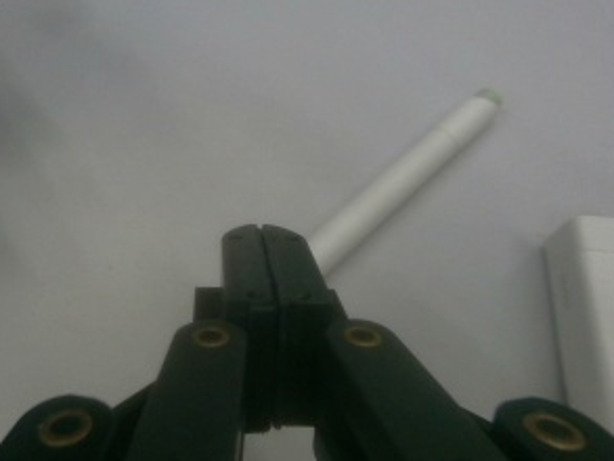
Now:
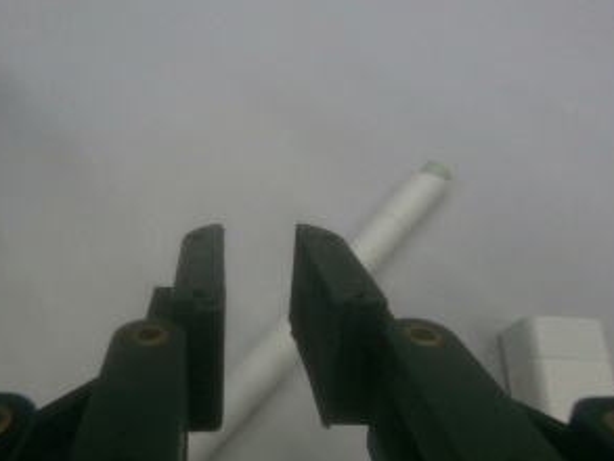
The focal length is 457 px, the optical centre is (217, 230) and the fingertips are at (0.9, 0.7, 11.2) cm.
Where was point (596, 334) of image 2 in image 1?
out of view
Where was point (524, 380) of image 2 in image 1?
[569, 275]
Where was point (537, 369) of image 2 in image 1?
[583, 262]
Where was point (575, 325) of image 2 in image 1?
out of view
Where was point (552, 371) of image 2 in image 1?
[597, 263]
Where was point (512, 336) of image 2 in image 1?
[556, 241]
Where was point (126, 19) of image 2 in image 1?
out of view
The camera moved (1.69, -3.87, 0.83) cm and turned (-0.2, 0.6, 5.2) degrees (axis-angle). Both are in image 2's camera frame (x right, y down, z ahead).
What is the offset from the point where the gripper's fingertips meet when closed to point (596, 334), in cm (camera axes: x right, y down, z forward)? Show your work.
Same point in image 1: out of view, so can't triangulate
Depth by eye ~ 12.3 cm
Right of the camera = (x - centre x) * depth / focal length = (596 - 217) * 12.3 / 457 = 10.2 cm
Down from the camera = (y - centre y) * depth / focal length = (334 - 230) * 12.3 / 457 = 2.8 cm
From the fingertips = (right, down, depth) - fingertips = (10.2, 2.8, 12.3) - (0.9, 0.7, 11.2) = (9.3, 2.1, 1.1) cm
Would closing now pinch that exact spot? no
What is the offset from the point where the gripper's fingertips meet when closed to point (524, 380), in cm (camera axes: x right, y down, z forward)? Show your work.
Same point in image 1: (569, 275)
Lens distortion: small
With the camera's turn undone = (569, 275) rotated by (0.2, -0.6, -5.2) degrees = (564, 241)
Disparity in y = 241 - 380 = -139 px
Pixels from centre = 241 - 230 = 11 px
Depth = (focal length * move down - pixels from centre * move ahead) / disparity = (457 * (-3.87) - 11 * 0.83) / (-139) = (-1768.59 - 9.13) / (-139) = -1777.72 / (-139) = 12.8 cm
Right of the camera = (x - centre x) * depth / focal length = (524 - 217) * 12.8 / 457 = 8.6 cm
Down from the camera = (y - centre y) * depth / focal length = (380 - 230) * 12.8 / 457 = 4.2 cm
From the fingertips = (right, down, depth) - fingertips = (8.6, 4.2, 12.8) - (0.9, 0.7, 11.2) = (7.7, 3.5, 1.6) cm
Would closing now pinch that exact spot? no
